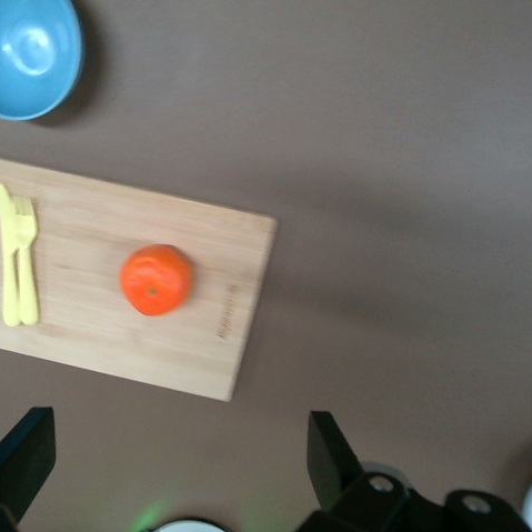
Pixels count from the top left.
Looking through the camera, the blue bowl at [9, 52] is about 42.0 cm away.
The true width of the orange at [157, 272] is 7.4 cm.
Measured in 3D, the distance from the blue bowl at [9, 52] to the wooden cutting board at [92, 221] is 18.3 cm.
